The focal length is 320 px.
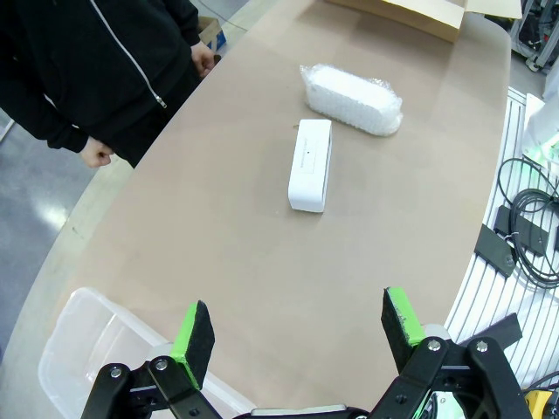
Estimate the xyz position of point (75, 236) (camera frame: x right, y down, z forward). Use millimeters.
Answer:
(-1195, 138, 1590)

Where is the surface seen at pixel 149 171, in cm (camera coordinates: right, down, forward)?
(-24.1, -7.7, 55.4)

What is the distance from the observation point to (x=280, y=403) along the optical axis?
39.7cm

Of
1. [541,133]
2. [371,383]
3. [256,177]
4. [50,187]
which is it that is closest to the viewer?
[371,383]

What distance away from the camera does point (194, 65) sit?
742 millimetres

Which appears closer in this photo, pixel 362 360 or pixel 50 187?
pixel 362 360

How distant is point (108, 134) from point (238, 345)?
0.54 m

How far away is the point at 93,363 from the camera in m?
0.44

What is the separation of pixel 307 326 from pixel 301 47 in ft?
1.79

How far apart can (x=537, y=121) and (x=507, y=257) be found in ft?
1.22

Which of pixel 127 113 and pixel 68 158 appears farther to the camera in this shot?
pixel 68 158

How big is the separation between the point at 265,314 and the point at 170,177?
29.1 centimetres

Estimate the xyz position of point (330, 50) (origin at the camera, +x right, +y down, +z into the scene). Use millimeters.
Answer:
(109, -343, 601)

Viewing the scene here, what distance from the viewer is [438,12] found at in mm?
457

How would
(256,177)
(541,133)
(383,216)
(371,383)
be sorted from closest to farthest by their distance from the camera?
1. (371,383)
2. (383,216)
3. (256,177)
4. (541,133)

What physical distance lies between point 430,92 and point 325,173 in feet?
1.01

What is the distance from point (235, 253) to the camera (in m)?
0.48

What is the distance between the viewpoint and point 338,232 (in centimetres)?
47.3

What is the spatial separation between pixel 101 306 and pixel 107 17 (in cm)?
52.3

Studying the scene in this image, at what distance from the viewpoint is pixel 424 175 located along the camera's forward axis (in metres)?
0.48

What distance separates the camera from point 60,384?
1.211 feet

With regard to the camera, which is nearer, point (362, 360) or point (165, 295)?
point (362, 360)

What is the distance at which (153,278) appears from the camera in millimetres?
484
